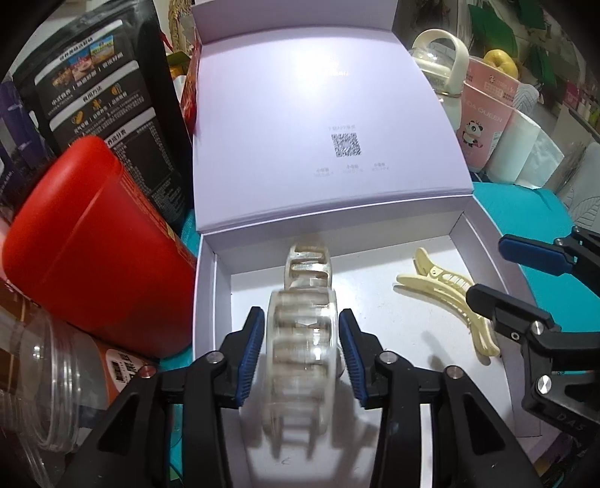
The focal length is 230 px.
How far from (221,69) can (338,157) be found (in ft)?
0.461

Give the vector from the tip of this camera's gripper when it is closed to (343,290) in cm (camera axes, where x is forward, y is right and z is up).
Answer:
(4.4, 3.5, 0.7)

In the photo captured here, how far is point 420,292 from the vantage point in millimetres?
167

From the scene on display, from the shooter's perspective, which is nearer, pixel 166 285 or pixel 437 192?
pixel 166 285

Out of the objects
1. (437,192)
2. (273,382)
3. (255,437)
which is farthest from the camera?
(437,192)

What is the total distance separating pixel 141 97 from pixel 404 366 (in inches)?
9.37

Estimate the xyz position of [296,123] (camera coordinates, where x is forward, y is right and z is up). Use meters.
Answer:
(0.148, -0.001, 0.095)

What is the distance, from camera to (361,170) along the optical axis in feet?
0.482

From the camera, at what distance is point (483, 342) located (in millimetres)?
128

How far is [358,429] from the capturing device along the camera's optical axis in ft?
0.380

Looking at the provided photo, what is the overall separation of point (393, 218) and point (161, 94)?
216 mm

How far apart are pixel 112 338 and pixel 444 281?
23.0 cm

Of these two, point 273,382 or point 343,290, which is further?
point 343,290

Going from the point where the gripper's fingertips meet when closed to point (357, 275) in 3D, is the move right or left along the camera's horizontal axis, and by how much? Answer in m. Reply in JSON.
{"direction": "right", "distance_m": 0.047}

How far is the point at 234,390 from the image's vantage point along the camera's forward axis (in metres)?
0.067

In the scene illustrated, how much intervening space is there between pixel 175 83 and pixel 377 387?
402 mm

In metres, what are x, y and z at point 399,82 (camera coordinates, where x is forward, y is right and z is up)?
(0.152, 0.093, 0.157)

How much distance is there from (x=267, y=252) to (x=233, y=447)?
0.140 metres

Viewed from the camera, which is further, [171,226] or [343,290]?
[171,226]

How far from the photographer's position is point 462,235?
0.173 metres

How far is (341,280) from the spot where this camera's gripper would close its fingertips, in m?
0.061

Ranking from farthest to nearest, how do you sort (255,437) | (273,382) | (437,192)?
(437,192) → (255,437) → (273,382)

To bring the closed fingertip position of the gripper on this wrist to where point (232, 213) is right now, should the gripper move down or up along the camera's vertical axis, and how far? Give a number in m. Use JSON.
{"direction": "up", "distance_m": 0.062}

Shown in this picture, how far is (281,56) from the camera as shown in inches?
6.01

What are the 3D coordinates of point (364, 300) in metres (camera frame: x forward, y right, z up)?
(0.168, 0.050, -0.035)

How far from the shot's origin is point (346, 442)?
4.38 inches

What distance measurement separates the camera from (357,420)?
120 millimetres
